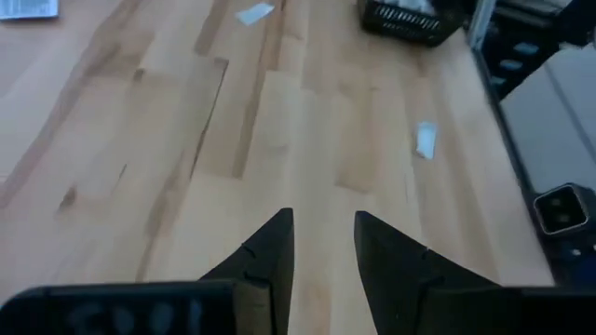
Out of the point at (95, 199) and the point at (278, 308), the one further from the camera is the point at (95, 199).
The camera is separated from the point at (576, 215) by 0.285 m.
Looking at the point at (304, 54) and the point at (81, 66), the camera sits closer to the point at (81, 66).
